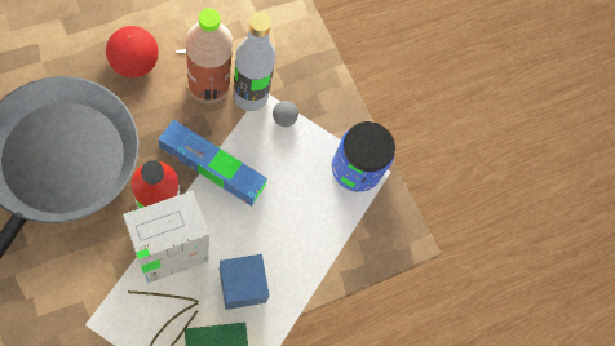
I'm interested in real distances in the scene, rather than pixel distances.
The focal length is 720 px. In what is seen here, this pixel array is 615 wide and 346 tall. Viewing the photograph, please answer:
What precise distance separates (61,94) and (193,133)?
224 millimetres

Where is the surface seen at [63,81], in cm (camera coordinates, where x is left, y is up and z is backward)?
(38.5, 14.3, -112.0)

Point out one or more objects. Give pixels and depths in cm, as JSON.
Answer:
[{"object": "pan", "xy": [49, 162], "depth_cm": 110.9}, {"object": "bottle", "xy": [154, 183], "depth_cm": 96.2}, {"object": "block", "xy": [243, 282], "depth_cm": 102.8}, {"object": "jar", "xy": [363, 156], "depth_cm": 107.3}]

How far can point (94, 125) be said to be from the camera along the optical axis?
1139 millimetres

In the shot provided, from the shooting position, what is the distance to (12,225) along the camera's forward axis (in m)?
1.03

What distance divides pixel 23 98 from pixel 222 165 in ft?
1.09

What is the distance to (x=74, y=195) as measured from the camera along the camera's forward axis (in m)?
1.10

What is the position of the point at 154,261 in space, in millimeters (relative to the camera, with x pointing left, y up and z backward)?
(206, -119, -962)

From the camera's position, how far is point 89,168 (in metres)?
1.11

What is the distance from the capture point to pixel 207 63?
1.05 meters

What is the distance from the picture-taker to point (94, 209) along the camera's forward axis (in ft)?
3.46

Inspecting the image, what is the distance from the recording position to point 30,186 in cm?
109.2

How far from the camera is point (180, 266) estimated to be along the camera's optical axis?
1.05 metres

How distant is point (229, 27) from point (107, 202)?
380 mm
